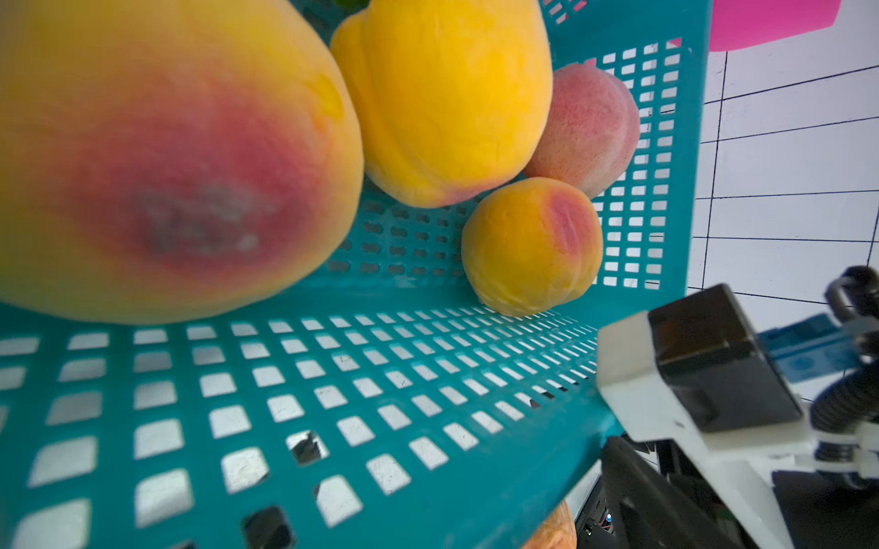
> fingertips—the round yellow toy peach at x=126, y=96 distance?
10.5 cm
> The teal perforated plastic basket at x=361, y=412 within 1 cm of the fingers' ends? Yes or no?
No
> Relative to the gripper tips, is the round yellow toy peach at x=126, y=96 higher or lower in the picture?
Higher
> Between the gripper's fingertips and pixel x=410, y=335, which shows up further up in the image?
Pixel x=410, y=335
